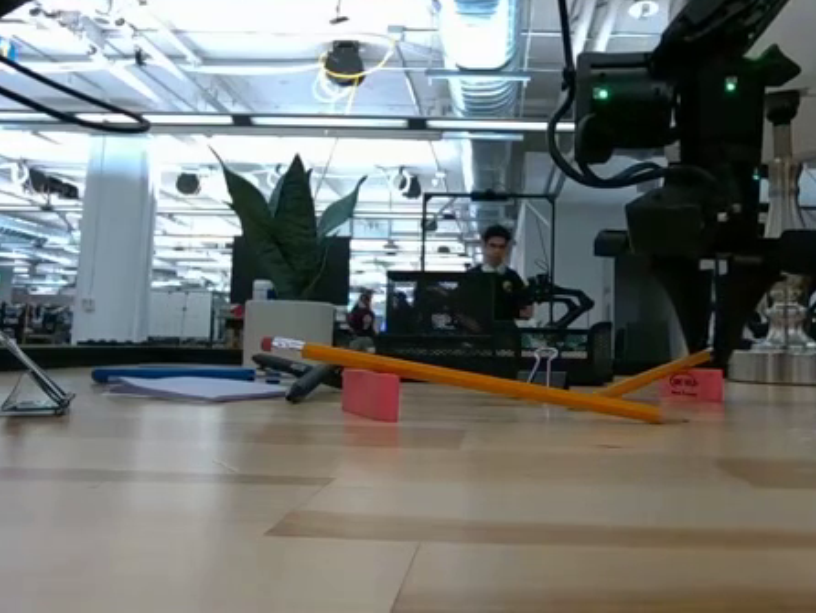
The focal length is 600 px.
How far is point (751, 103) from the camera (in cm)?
39.3
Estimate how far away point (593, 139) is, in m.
0.418
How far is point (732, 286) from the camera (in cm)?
39.5
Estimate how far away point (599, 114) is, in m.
0.405
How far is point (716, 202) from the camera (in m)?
0.349
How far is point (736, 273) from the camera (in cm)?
40.2
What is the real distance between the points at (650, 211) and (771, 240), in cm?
9.1
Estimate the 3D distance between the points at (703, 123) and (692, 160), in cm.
2.5
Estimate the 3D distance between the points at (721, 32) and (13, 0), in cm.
41.0
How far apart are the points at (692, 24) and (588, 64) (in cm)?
7.4
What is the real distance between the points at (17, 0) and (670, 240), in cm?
37.7
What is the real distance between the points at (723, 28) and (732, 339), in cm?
21.3
